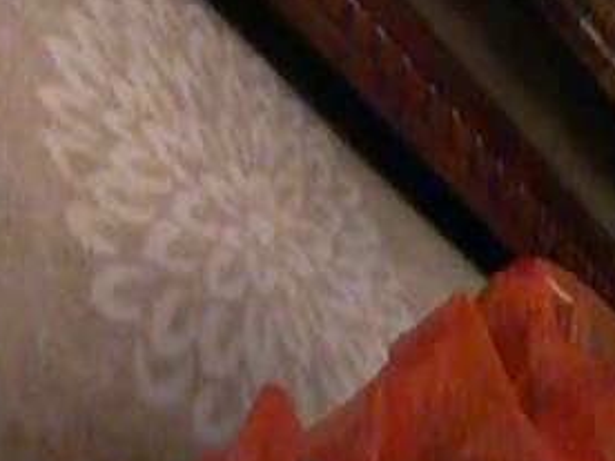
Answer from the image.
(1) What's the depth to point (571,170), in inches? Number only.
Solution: 34.5
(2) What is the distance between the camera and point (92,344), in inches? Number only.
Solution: 18.2
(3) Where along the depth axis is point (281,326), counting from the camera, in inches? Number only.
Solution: 24.5
